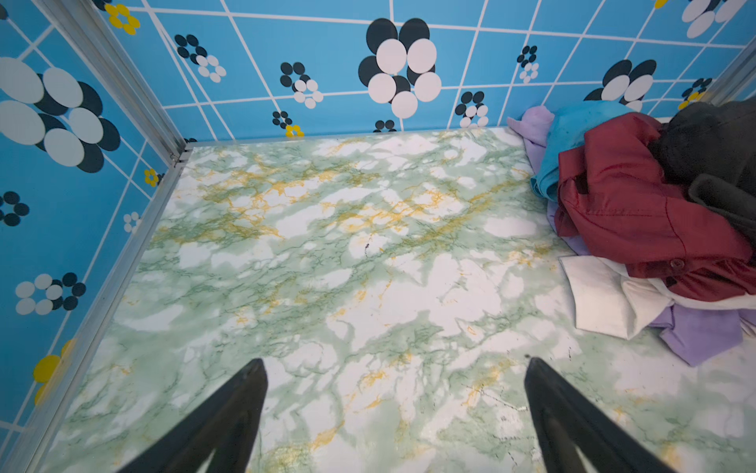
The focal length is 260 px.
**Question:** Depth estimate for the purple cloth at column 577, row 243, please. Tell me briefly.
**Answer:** 0.397 metres from the camera.

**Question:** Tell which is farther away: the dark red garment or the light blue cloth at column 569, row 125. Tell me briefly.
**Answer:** The light blue cloth.

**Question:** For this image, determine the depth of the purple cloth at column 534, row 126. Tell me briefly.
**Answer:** 0.551 metres.

